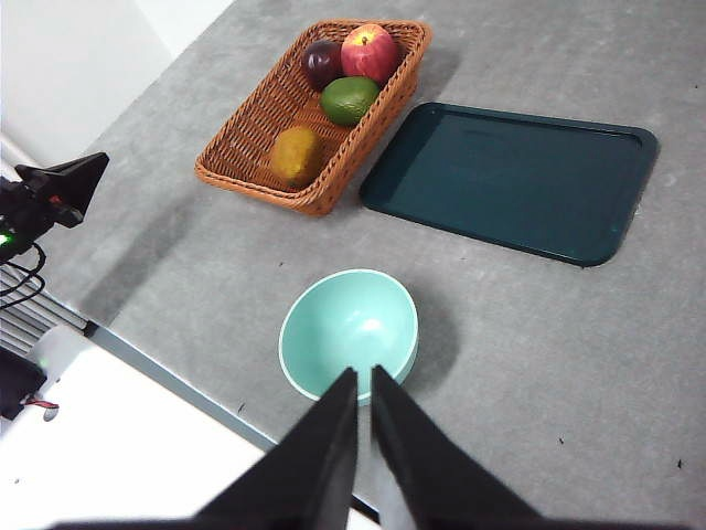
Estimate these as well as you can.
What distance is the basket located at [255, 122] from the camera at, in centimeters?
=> 63.0 cm
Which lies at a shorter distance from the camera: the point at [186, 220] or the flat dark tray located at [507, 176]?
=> the flat dark tray located at [507, 176]
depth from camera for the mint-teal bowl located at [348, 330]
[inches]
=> 18.1 in
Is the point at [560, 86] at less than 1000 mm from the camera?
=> yes
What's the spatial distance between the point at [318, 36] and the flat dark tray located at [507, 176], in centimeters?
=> 34.3 cm
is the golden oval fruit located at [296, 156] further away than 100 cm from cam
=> no
